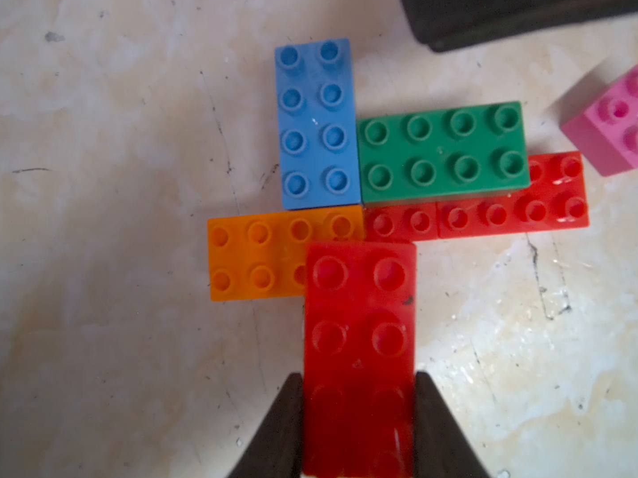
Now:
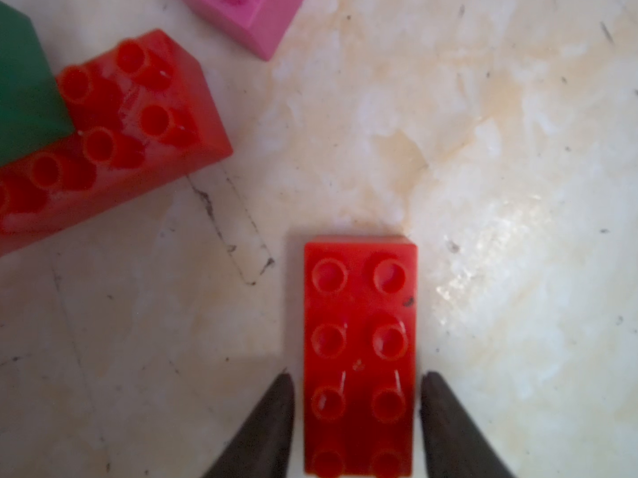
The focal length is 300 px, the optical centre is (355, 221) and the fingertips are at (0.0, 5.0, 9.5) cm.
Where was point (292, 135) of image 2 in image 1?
[607, 229]
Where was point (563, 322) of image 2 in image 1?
out of view
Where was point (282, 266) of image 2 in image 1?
[576, 313]
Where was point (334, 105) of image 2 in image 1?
out of view
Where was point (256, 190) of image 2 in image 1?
[571, 257]
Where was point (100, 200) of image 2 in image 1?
[474, 231]
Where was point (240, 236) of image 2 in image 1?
[551, 283]
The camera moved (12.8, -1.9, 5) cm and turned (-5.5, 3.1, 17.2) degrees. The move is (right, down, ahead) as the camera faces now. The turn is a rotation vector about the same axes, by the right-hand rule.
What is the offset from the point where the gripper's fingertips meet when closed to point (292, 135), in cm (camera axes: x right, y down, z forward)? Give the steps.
Same point in image 1: (607, 229)
Lens distortion: small
Corrected for the turn = (607, 229) rotated by (5.5, -3.1, -17.2) degrees = (571, 130)
Parallax in x = 571 - 292 = 279 px
Pixels from centre = 571 - 355 = 216 px
Depth = (focal length * move right - pixels from centre * move ahead) / parallax = (300 * 12.8 - 216 * 5) / 279 = (3840 - 1080) / 279 = 2760 / 279 = 9.9 cm
Right of the camera = (x - centre x) * depth / focal length = (292 - 355) * 9.9 / 300 = -2.1 cm
Down from the camera = (y - centre y) * depth / focal length = (135 - 221) * 9.9 / 300 = -2.8 cm
Offset = (right, down, depth) - fingertips = (-2.1, -2.8, 9.9) - (0.0, 5.0, 9.5) = (-2.1, -7.8, 0.4) cm
Between the fingers? no
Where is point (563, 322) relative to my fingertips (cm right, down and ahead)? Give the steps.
Same point in image 1: out of view, so can't triangulate
Depth ~ 10.0 cm
Right of the camera ~ 7.0 cm
Down from the camera ~ 3.2 cm
Offset = (right, down, depth) - fingertips = (7.0, 3.2, 10.0) - (0.0, 5.0, 9.5) = (7.0, -1.8, 0.5) cm
Between the fingers? no
